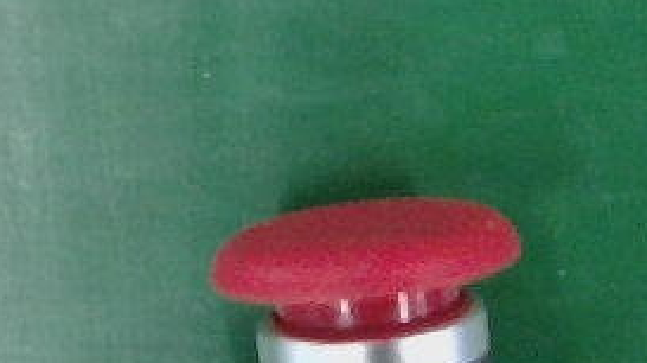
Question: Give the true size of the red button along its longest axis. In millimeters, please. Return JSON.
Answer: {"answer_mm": 41}

